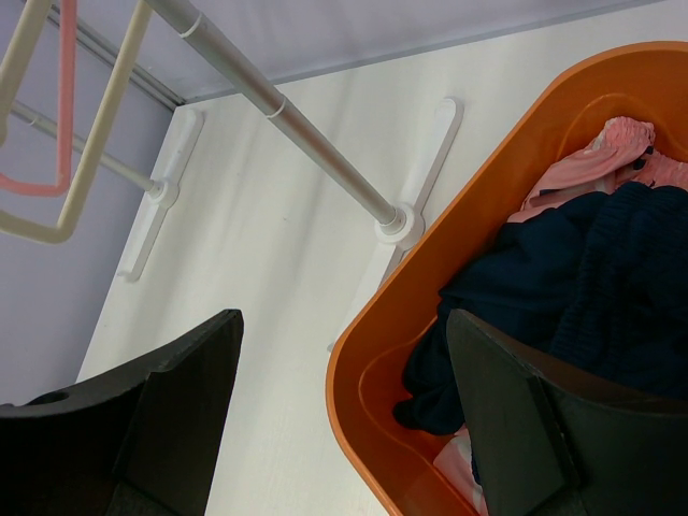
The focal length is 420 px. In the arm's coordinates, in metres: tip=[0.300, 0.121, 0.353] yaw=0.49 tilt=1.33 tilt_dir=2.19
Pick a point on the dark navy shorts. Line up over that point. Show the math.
Dark navy shorts: at (586, 280)
Going straight down, the gripper lands at: (509, 402)
Error right in the image ≈ 0.083 m
Error up in the image ≈ 0.042 m
Image right, in the arm's axes = (cos(yaw), sin(yaw)) = (cos(0.49), sin(0.49)) = (0.882, 0.471)
Image up, in the arm's axes = (-sin(yaw), cos(yaw)) = (-0.471, 0.882)
Move = error right * image right + error up * image up = 0.083 * (0.882, 0.471) + 0.042 * (-0.471, 0.882) = (0.053, 0.076) m
New position = tip + move = (0.300, 0.121) + (0.053, 0.076) = (0.353, 0.197) m
Distance to move = sqrt(0.053^2 + 0.076^2) = 0.093 m
Lined up before the move (within 0.02 m)? 0.093 >= 0.02, so no
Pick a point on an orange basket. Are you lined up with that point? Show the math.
Orange basket: at (505, 194)
Going straight down, the gripper lands at: (509, 402)
Error right in the image ≈ 0.043 m
Error up in the image ≈ 0.162 m
Image right, in the arm's axes = (cos(yaw), sin(yaw)) = (cos(0.49), sin(0.49)) = (0.882, 0.471)
Image up, in the arm's axes = (-sin(yaw), cos(yaw)) = (-0.471, 0.882)
Move = error right * image right + error up * image up = 0.043 * (0.882, 0.471) + 0.162 * (-0.471, 0.882) = (-0.038, 0.163) m
New position = tip + move = (0.300, 0.121) + (-0.038, 0.163) = (0.262, 0.284) m
Distance to move = sqrt((-0.038)^2 + 0.163^2) = 0.167 m
Lined up (within 0.02 m)? 0.167 >= 0.02, so no
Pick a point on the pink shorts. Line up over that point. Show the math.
Pink shorts: at (602, 160)
Going straight down, the gripper lands at: (509, 402)
Error right in the image ≈ 0.123 m
Error up in the image ≈ 0.179 m
Image right, in the arm's axes = (cos(yaw), sin(yaw)) = (cos(0.49), sin(0.49)) = (0.882, 0.471)
Image up, in the arm's axes = (-sin(yaw), cos(yaw)) = (-0.471, 0.882)
Move = error right * image right + error up * image up = 0.123 * (0.882, 0.471) + 0.179 * (-0.471, 0.882) = (0.024, 0.216) m
New position = tip + move = (0.300, 0.121) + (0.024, 0.216) = (0.324, 0.337) m
Distance to move = sqrt(0.024^2 + 0.216^2) = 0.217 m
Lined up before the move (within 0.02 m)? 0.217 >= 0.02, so no
